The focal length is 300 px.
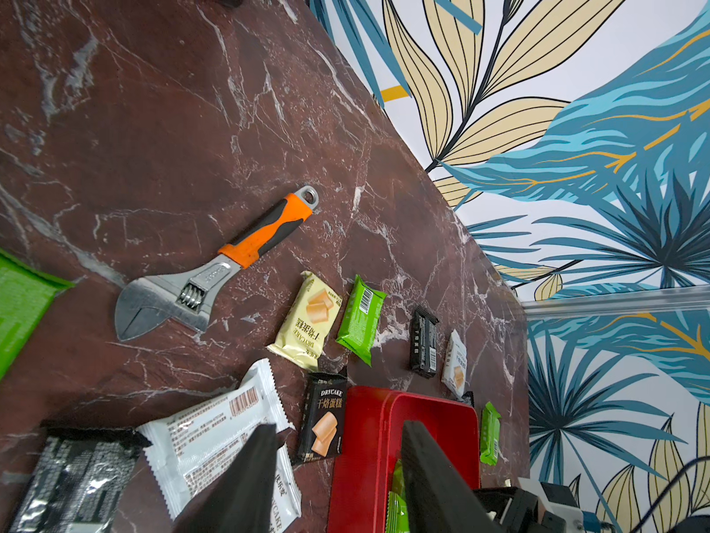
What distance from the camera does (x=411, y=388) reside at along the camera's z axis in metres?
0.39

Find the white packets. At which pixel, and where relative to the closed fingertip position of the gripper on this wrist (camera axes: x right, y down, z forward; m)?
(208, 429), offset (-0.092, 0.052, 0.098)

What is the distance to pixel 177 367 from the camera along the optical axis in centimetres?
19.9

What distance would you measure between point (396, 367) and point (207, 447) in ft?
0.78

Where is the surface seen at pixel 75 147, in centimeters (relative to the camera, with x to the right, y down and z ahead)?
(-17.5, -7.0, 17.6)

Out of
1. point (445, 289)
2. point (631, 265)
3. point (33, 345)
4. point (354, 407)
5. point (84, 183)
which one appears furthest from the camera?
point (631, 265)

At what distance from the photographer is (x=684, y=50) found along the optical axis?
356 mm

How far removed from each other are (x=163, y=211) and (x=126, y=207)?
0.02 meters

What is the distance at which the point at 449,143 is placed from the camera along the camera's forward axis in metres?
0.50

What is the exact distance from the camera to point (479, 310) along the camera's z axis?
1.950 ft

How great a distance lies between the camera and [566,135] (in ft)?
1.51

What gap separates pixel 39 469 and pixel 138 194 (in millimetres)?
152

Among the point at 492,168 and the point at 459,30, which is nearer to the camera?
the point at 459,30

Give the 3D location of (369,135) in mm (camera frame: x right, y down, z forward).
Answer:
(19, -169, 414)

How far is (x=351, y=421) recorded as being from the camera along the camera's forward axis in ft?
0.94

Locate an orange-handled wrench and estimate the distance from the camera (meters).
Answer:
(208, 280), 0.214 meters

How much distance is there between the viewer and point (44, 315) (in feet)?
0.51

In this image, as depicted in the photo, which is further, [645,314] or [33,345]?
[645,314]

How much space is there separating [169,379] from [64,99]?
0.18m
